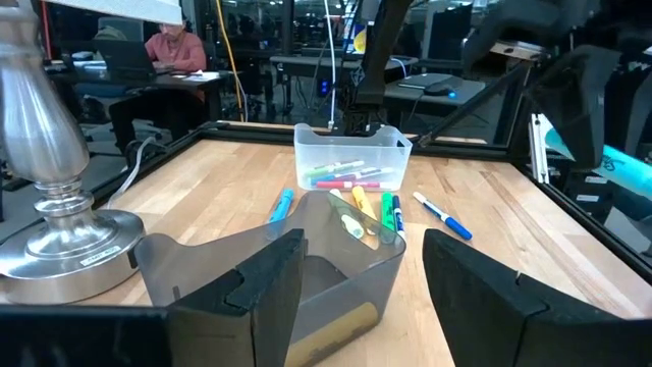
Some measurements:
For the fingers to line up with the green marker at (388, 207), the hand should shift 0.078m to the right.
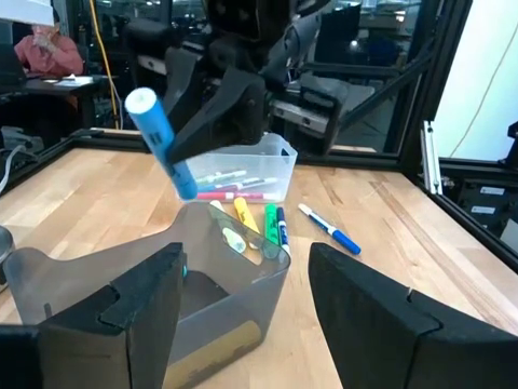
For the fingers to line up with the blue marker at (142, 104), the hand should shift 0.048m to the left.
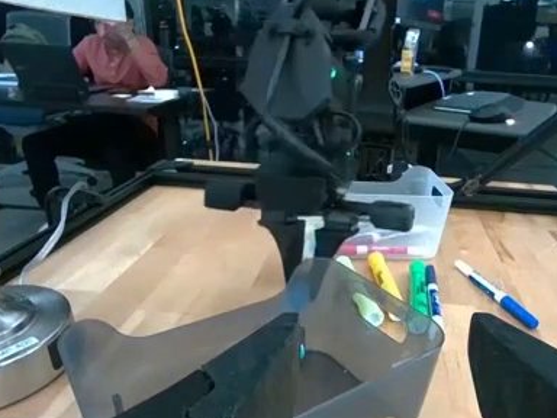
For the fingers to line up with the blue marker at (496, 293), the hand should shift 0.154m to the right.
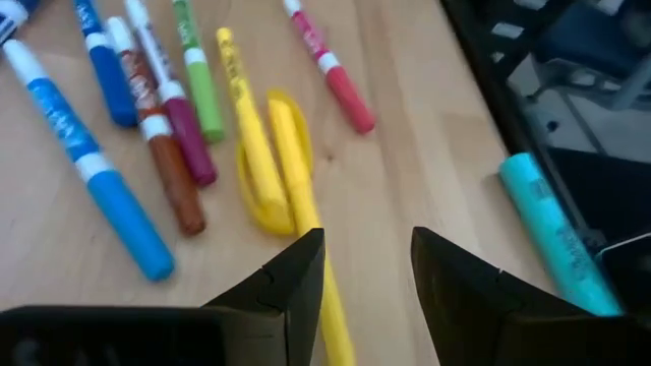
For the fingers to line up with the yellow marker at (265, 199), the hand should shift 0.037m to the left.
